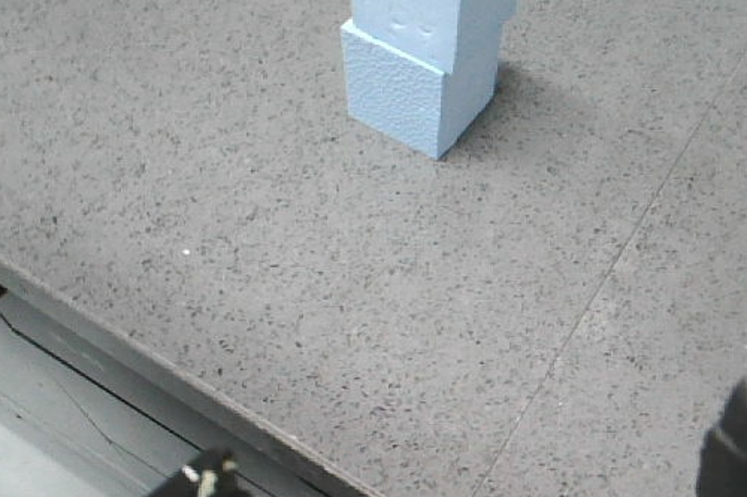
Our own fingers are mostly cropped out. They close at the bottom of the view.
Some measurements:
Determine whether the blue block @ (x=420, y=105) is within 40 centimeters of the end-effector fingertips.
Yes

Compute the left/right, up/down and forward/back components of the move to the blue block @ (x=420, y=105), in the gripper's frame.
Left: 2.4 centimeters / up: 2.9 centimeters / forward: 28.5 centimeters

